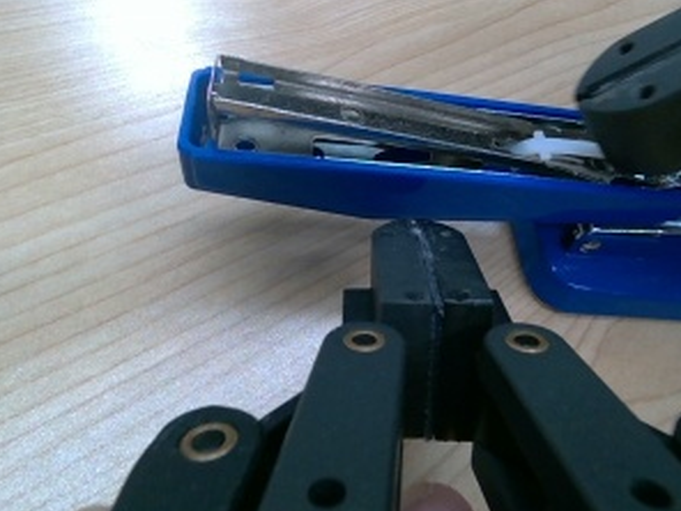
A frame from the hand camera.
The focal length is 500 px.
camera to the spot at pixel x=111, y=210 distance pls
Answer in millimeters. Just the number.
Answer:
125
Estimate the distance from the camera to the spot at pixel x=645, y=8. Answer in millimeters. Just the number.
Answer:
213
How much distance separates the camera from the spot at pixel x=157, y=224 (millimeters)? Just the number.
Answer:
124
